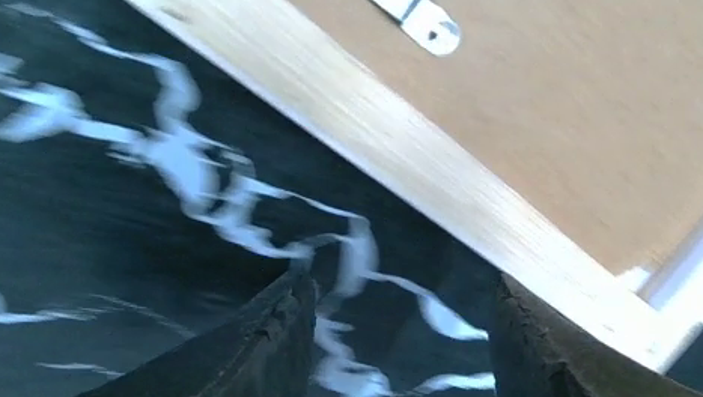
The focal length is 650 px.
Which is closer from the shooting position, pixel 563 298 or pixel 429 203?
pixel 429 203

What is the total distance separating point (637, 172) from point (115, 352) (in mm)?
129

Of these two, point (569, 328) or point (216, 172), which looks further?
point (216, 172)

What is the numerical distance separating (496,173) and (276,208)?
0.164 feet

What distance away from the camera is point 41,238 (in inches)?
5.15

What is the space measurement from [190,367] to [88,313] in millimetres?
58

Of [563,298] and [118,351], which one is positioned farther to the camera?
[563,298]

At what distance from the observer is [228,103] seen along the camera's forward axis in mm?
131

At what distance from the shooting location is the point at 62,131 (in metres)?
0.125

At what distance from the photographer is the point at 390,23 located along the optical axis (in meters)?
0.126

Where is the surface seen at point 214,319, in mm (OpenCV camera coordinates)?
(-30, 27, 148)

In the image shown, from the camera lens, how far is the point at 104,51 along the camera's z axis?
122 mm

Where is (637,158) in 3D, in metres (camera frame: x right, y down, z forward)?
(0.071, -0.010, 0.155)

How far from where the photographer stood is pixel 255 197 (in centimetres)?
14.0

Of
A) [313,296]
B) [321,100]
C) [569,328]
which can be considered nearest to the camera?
[569,328]

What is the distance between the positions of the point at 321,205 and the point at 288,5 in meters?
0.046

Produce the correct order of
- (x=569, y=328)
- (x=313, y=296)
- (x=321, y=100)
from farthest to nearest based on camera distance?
(x=313, y=296) > (x=321, y=100) > (x=569, y=328)

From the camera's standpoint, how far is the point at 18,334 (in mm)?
137

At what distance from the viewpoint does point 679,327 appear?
0.174 metres

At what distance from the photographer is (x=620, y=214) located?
0.161 meters

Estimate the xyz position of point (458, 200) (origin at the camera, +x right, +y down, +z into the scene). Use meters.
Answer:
(0.025, 0.001, 0.147)

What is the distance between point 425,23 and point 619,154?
0.202ft
